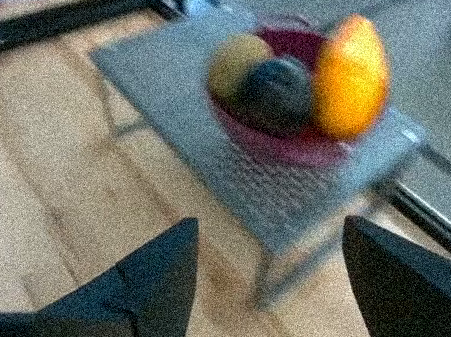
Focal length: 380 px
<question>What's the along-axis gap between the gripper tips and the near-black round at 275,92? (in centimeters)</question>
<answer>I'd say 14.9 cm.</answer>
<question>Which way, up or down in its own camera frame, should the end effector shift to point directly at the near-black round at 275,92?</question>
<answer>I'd say up.</answer>
